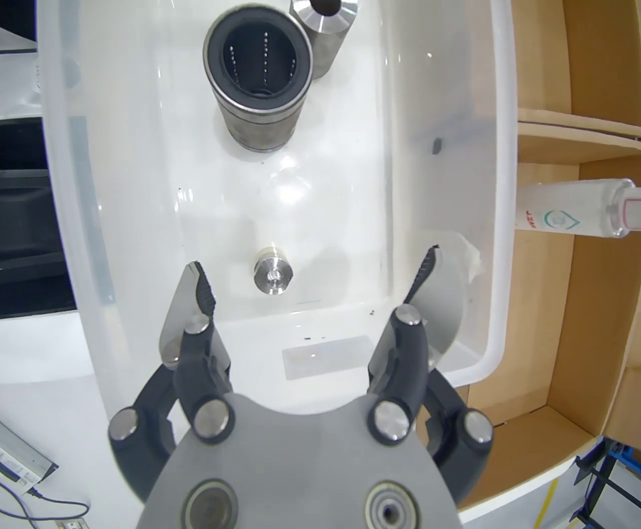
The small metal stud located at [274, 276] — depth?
Approximately 15.0 cm.

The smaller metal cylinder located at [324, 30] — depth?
Approximately 12.7 cm.

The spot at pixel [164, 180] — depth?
Approximately 16.7 cm.

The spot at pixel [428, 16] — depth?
Approximately 13.6 cm.

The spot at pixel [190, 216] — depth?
Approximately 17.7 cm.

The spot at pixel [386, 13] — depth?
Approximately 17.4 cm.

